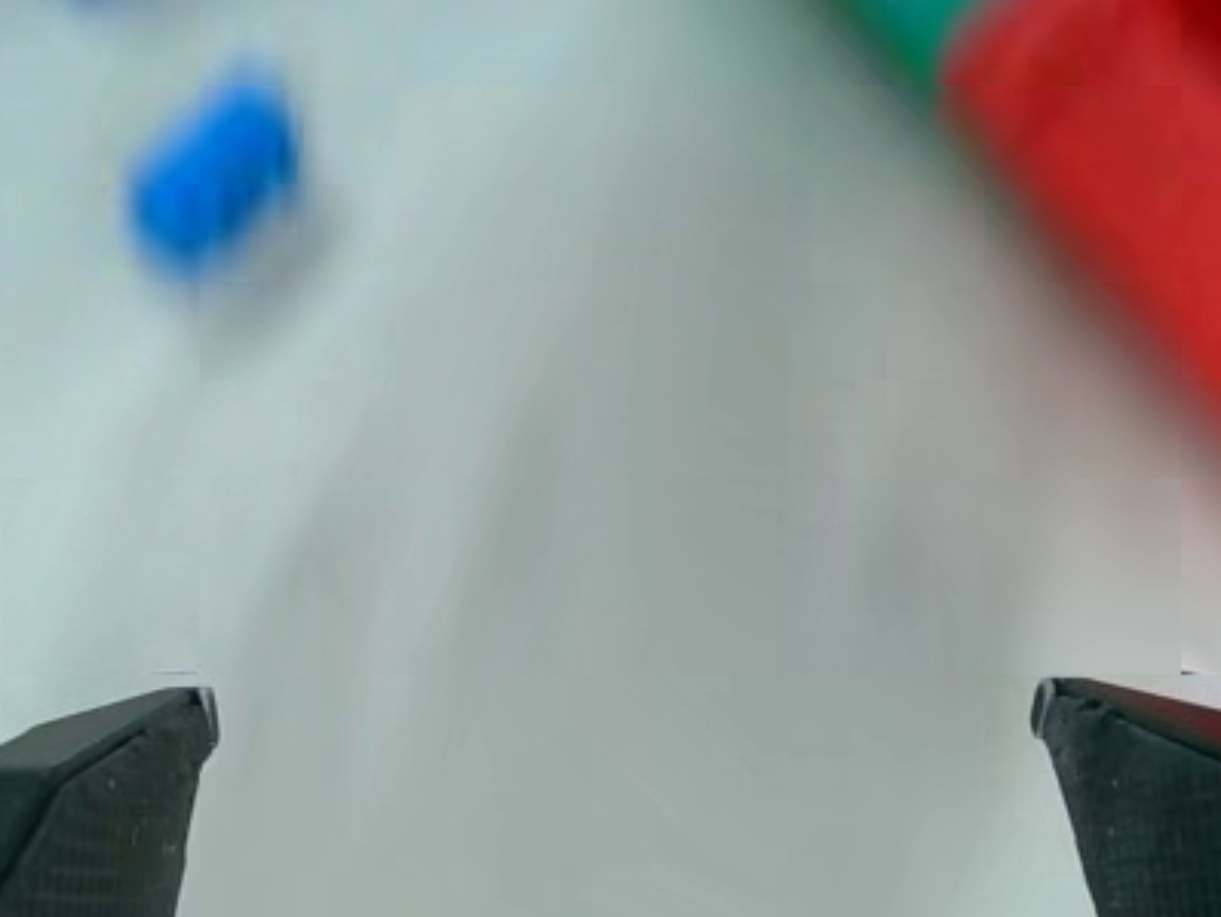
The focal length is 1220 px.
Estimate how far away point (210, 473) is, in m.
0.19
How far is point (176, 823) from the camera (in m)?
0.10
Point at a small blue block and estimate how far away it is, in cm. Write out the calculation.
Location: (219, 173)
Endpoints: (144, 242), (289, 114)
Size in the image = sqrt((289 - 144)**2 + (242 - 114)**2) = 193 px
Real size ~ 3.2 cm
Distance from the camera = focal length * real size / size in the image = 1220 * 3.2 / 193 = 20.2 cm
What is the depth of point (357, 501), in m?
0.19
